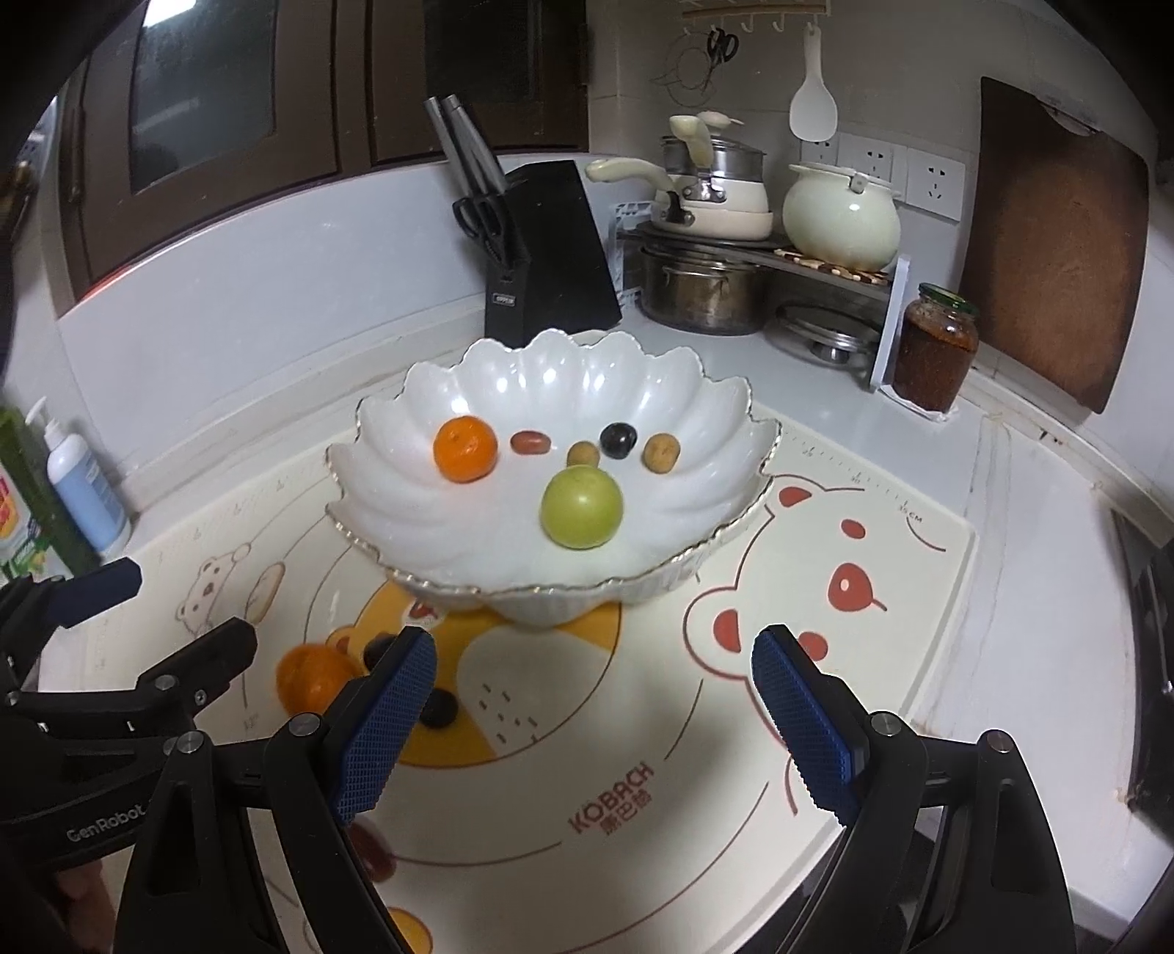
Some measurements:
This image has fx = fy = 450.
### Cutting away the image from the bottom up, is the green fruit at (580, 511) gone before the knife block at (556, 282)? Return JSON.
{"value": "yes"}

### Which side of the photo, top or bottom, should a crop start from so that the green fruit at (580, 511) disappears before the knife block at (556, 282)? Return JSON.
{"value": "bottom"}

